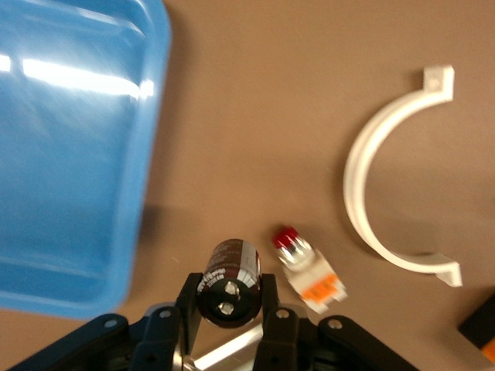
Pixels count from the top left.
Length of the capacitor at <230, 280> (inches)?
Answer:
1.8 inches
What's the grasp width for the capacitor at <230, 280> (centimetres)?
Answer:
2.8 centimetres
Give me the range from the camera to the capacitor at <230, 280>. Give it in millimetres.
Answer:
134 millimetres
